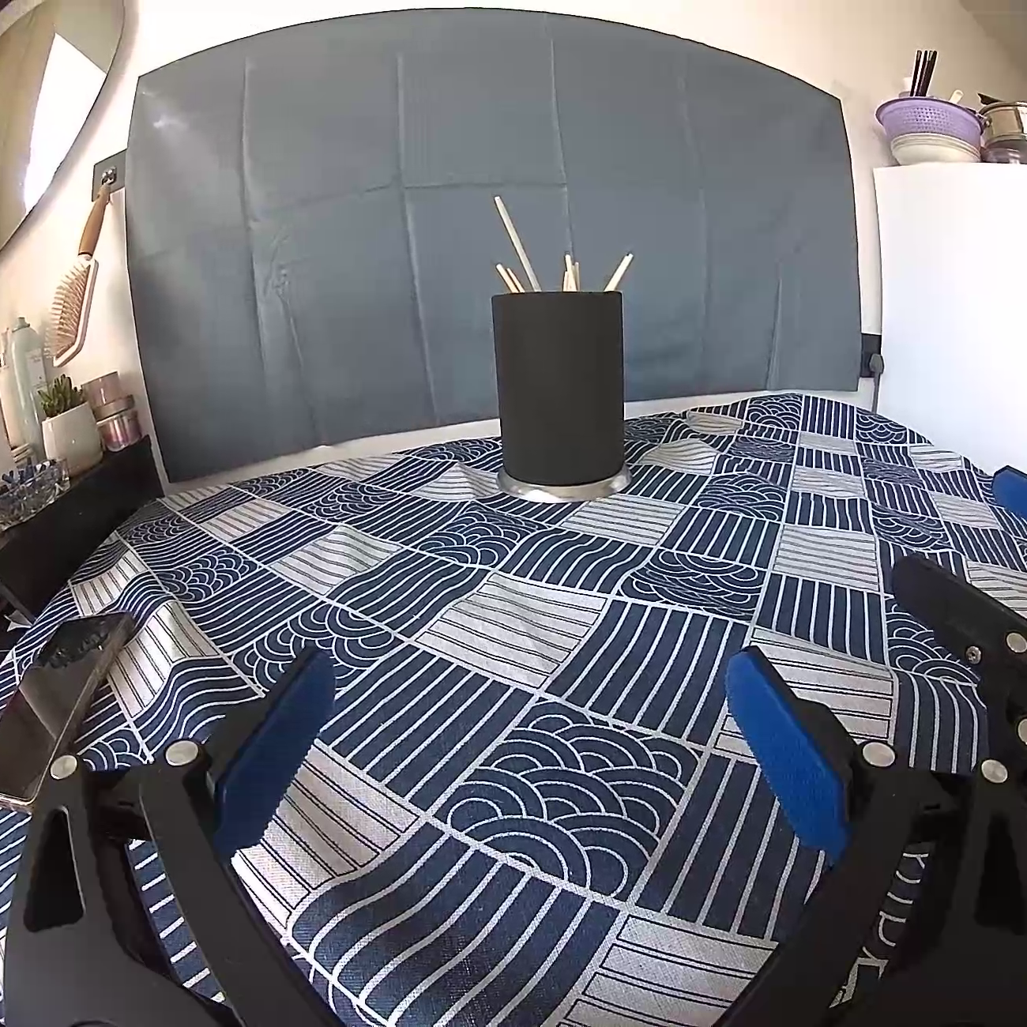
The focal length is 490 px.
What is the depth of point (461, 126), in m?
0.46
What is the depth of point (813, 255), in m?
0.64
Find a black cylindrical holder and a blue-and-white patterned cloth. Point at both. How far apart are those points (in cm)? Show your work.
Black cylindrical holder: at (558, 344), depth ~ 33.4 cm
Blue-and-white patterned cloth: at (531, 818), depth ~ 14.0 cm
Offset in the image plane ~ 22.4 cm
Depth offset = 33.4 - 14.0 = 19.4 cm
Straight-line distance = sqrt(offset in the image plane**2 + depth offset**2) = sqrt(22.4**2 + 19.4**2) = 29.6 cm
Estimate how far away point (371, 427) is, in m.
0.59
